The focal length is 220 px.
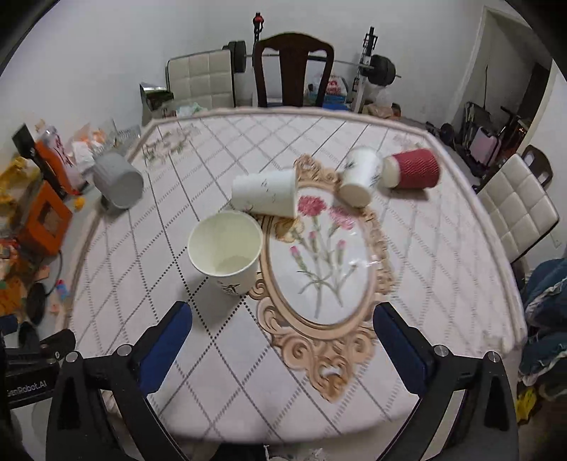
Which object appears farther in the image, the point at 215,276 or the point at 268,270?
the point at 268,270

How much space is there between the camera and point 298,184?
370mm

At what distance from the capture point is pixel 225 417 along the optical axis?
180mm

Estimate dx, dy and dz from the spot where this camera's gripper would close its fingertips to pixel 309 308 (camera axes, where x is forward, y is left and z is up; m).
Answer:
(0.129, -0.032, -0.047)

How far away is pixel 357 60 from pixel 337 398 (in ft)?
8.371

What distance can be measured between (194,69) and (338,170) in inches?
46.05

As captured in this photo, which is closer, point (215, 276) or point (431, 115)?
point (215, 276)

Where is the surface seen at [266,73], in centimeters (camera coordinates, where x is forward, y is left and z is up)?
(169.0, 15.6, 164.5)

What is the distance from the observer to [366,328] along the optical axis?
0.245 meters

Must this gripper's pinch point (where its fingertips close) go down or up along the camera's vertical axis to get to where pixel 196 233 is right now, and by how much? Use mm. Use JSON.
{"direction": "up", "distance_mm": 44}

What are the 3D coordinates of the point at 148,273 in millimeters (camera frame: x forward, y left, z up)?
(269, 192, -47)

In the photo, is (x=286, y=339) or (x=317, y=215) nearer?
(x=286, y=339)

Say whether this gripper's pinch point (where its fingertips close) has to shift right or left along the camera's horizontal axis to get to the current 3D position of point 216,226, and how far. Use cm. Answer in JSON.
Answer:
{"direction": "left", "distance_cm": 7.1}

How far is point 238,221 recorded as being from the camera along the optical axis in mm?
223

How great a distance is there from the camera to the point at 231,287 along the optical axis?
22.3cm

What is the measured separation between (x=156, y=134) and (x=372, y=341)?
2.155ft

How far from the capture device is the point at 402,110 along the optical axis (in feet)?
6.650

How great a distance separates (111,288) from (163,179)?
0.747 ft

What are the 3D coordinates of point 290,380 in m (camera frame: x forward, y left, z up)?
(0.210, -0.009, -0.158)

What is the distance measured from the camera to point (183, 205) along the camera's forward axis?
33.6cm

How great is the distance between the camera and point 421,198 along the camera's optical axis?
378mm

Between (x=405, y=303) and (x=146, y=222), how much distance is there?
422mm

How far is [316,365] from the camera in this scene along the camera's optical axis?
220 mm

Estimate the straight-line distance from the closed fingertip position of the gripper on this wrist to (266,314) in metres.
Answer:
0.135

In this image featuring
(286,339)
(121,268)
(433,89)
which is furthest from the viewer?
(433,89)

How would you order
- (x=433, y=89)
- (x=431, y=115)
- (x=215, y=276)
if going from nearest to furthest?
(x=215, y=276), (x=433, y=89), (x=431, y=115)

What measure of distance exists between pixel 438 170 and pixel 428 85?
260.3 centimetres
